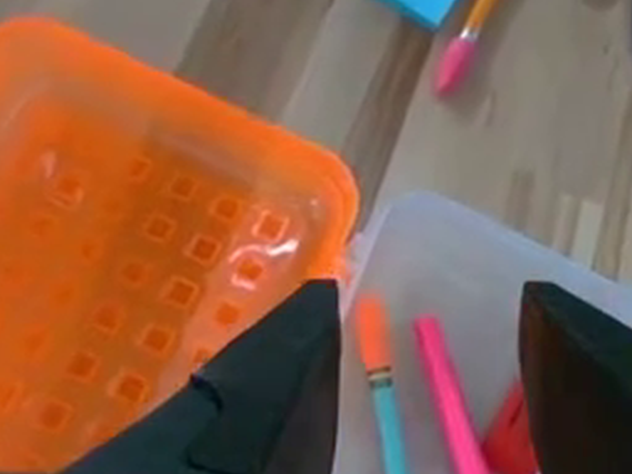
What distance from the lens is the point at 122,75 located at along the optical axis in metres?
0.274

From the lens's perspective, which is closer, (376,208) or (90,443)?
(90,443)

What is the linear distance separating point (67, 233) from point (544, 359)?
214 mm

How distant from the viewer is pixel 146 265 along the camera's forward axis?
278 mm

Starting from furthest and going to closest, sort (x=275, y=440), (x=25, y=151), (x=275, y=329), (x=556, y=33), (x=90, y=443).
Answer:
(x=556, y=33), (x=25, y=151), (x=90, y=443), (x=275, y=329), (x=275, y=440)

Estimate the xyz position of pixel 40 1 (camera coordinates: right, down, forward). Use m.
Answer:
(-0.104, -0.090, 0.306)

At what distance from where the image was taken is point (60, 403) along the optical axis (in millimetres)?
262

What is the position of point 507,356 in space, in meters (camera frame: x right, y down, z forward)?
(0.070, 0.043, 0.289)

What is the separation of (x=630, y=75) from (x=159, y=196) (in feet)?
0.688

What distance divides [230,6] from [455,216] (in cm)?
12.3

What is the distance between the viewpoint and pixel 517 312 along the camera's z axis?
0.292 metres

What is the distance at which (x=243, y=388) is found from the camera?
0.075 meters

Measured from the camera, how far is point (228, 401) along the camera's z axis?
73mm

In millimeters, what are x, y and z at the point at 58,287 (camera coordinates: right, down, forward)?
(-84, 16, 271)

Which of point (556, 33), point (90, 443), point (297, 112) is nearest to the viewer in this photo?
point (90, 443)

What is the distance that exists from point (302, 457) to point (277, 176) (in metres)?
0.214

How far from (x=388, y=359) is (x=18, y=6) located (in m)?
0.190

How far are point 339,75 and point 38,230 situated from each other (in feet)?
0.416

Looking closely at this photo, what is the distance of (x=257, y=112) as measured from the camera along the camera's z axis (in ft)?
1.006

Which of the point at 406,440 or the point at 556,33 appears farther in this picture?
the point at 556,33

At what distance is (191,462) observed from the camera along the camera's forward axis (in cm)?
6.2

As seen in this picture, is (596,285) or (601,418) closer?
(601,418)

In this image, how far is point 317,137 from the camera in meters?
0.308
